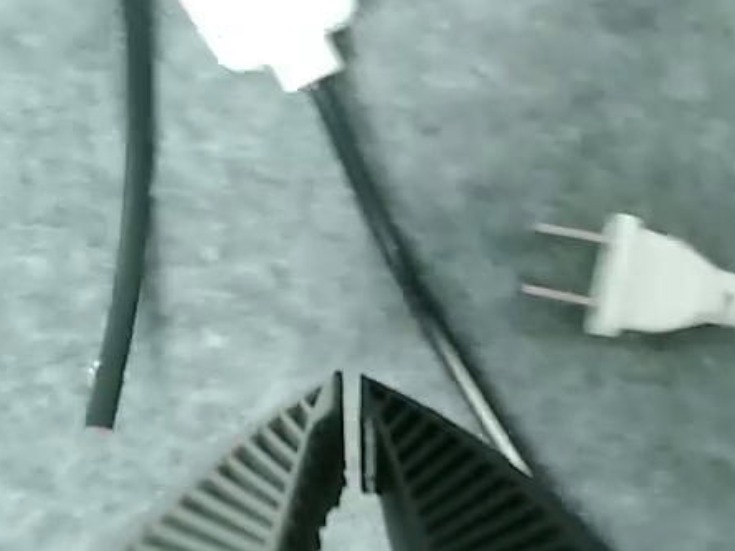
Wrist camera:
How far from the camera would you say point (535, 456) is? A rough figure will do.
around 155 mm

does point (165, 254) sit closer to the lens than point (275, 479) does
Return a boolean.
false

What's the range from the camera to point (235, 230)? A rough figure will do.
around 161 mm

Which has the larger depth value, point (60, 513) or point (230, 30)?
point (60, 513)

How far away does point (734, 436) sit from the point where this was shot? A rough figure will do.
around 149 mm

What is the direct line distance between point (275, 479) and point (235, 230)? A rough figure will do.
around 74 mm

